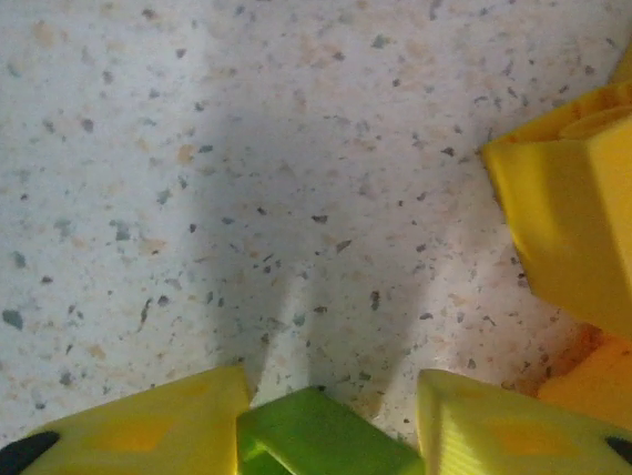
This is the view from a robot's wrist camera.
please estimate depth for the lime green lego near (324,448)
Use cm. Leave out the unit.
7.6
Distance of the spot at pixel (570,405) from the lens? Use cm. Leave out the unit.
8.9
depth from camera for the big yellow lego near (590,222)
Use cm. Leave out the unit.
7.0
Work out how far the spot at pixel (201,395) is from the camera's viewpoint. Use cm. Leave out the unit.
7.7
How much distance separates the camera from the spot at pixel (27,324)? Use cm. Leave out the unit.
8.5
